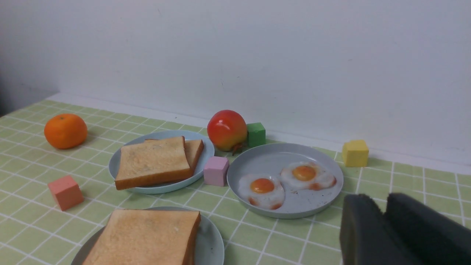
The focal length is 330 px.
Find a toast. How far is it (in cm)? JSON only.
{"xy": [148, 236], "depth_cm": 40.5}
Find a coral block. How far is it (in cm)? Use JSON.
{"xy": [64, 188], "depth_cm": 51.2}
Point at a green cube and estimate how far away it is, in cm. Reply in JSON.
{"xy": [255, 129], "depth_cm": 64.0}
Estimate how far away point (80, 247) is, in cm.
45.4
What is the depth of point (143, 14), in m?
0.700
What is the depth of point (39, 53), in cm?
89.8
